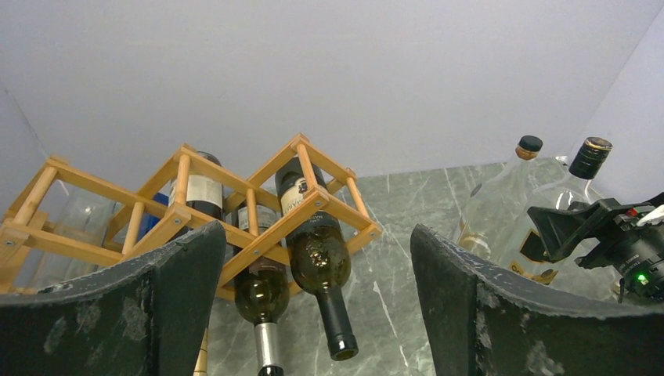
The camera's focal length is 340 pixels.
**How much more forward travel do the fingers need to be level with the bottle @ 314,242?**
Approx. 0.127 m

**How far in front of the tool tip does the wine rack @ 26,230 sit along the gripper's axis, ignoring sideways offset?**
Approx. 0.094 m

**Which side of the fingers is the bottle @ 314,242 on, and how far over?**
0.015 m left

